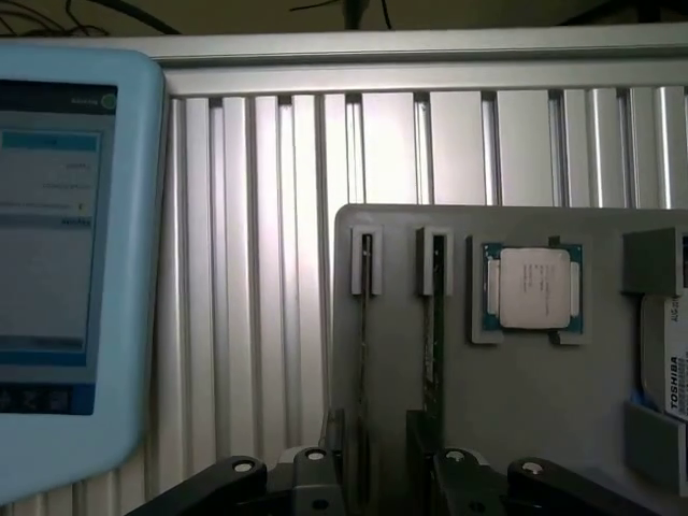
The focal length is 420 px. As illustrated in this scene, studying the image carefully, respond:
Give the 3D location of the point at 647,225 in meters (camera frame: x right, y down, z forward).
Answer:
(0.173, -0.021, 0.238)

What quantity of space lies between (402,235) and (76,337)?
0.174m

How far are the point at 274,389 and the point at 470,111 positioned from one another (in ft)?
0.647

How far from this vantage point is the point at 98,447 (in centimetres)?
20.0

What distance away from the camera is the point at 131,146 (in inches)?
8.30

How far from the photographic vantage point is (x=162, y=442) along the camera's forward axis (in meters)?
0.238

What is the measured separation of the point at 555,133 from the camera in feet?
0.817

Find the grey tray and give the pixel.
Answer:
(536,431)

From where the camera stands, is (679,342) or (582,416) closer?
(679,342)

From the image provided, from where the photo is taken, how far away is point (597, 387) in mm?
233

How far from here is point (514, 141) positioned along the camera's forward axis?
24.6 cm

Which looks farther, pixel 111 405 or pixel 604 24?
pixel 604 24

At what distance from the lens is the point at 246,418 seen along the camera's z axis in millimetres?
239

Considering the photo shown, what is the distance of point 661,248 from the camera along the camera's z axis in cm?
20.7

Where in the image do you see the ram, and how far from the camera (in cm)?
[435, 333], 21.4 cm

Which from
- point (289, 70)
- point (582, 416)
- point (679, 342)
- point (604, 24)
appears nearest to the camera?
point (679, 342)

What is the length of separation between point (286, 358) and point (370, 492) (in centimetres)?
8.2

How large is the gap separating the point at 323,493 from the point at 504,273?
0.166 metres

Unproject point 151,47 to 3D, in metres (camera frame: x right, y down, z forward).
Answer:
(-0.112, -0.126, 0.245)
